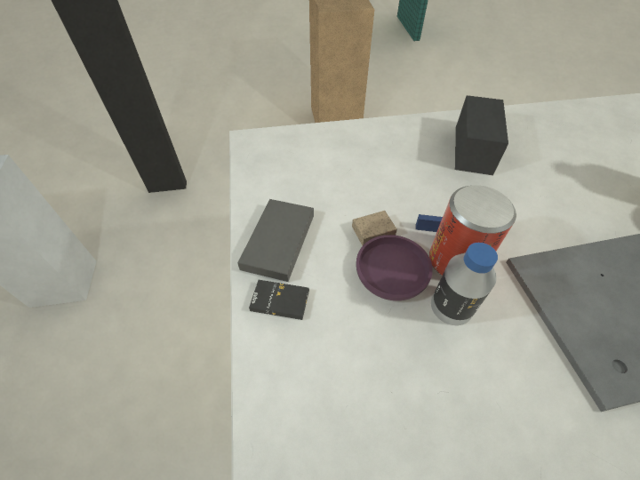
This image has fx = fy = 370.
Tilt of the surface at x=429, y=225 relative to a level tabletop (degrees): 89
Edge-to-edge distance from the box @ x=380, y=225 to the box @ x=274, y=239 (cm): 6.0
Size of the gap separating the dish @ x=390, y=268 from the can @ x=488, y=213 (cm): 0.4
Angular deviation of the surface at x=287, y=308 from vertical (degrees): 90
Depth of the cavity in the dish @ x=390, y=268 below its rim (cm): 1.2
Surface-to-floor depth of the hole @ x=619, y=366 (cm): 0.4
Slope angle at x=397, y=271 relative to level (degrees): 0
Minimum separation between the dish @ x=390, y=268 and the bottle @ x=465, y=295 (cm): 1.1
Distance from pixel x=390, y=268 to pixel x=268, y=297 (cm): 16.6
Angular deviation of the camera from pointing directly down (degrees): 38
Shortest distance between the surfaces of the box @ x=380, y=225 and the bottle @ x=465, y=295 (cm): 9.9
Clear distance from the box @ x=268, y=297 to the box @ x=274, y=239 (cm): 0.8
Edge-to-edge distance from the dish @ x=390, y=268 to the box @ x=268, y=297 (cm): 6.6
